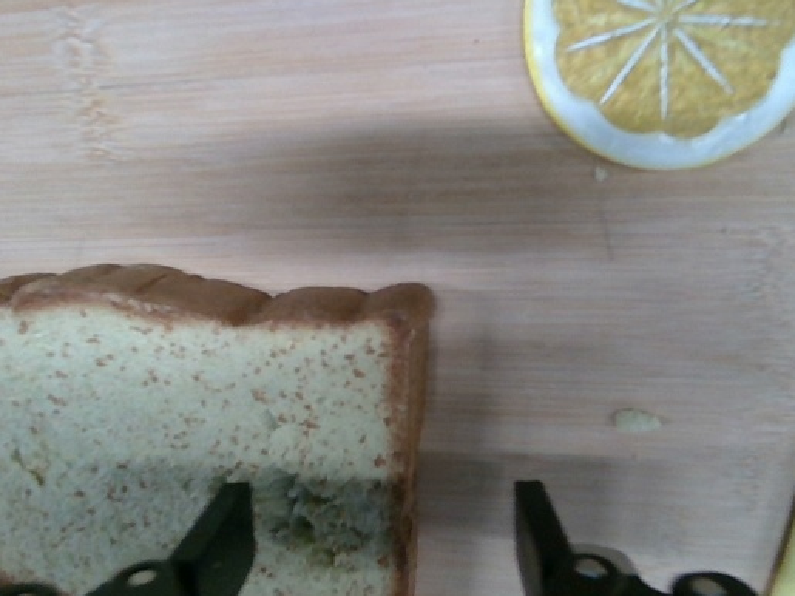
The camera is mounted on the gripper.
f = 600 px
**Looking at this frame, should the TCP go left to align with the slice @ (158, 406)? Return a boolean.**
True

**Report the depth value at the slice @ (158, 406). Report lengths in millimetres.**
153

**What's the image-vertical offset of the slice @ (158, 406) from the gripper's line in the wrist camera (millimetres)?**
up by 29

